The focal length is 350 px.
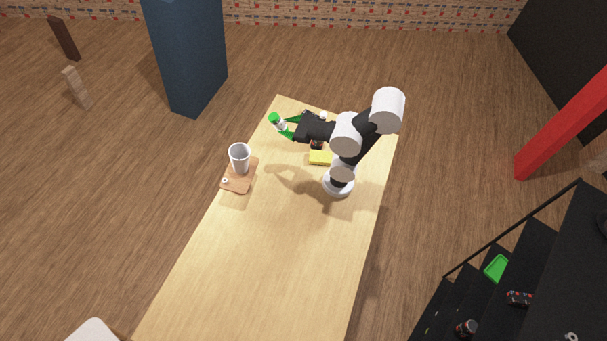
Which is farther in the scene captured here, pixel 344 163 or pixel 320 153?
pixel 320 153

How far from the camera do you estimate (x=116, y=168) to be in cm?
259.2

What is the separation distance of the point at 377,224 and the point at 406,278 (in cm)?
41.9

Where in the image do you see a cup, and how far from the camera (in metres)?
(240, 153), 1.428 metres

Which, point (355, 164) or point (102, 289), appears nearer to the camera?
point (355, 164)

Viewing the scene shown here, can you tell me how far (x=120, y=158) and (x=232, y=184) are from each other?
1652 mm

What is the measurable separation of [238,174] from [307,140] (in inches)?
13.37

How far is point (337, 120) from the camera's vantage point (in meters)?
1.224

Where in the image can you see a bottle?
[277, 122]

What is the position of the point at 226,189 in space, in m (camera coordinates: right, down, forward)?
(-0.303, 0.073, 1.392)

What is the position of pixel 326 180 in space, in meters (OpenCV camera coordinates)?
(0.104, 0.044, 1.566)

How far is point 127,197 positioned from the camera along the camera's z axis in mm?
2468

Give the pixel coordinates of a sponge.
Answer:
(320, 157)

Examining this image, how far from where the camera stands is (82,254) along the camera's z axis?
2218 millimetres

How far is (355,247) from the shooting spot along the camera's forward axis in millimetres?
1440

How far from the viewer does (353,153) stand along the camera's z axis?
120.6 cm

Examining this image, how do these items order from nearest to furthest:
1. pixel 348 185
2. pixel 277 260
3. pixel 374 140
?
pixel 374 140 < pixel 277 260 < pixel 348 185

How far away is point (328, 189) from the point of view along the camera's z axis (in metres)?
1.544

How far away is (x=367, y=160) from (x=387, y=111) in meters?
0.608

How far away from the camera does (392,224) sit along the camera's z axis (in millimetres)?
2574
